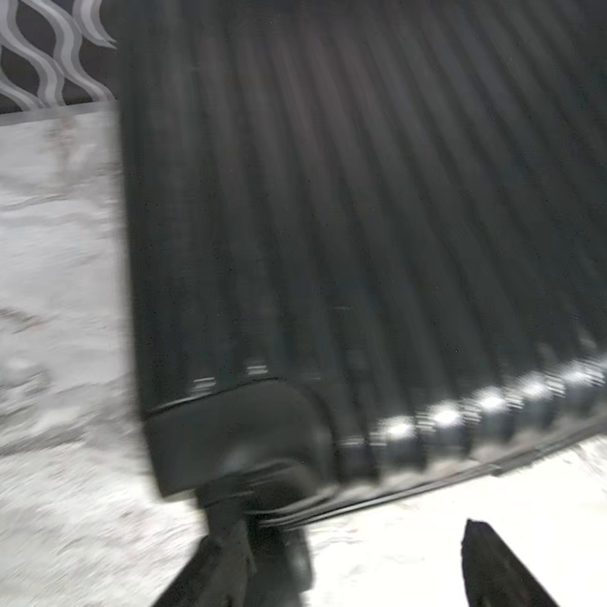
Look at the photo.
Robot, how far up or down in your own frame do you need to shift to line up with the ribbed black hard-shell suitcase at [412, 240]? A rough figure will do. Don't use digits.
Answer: up: four centimetres
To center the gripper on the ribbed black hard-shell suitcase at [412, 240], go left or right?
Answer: right
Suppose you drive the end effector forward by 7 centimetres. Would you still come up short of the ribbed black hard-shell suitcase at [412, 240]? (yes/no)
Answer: yes
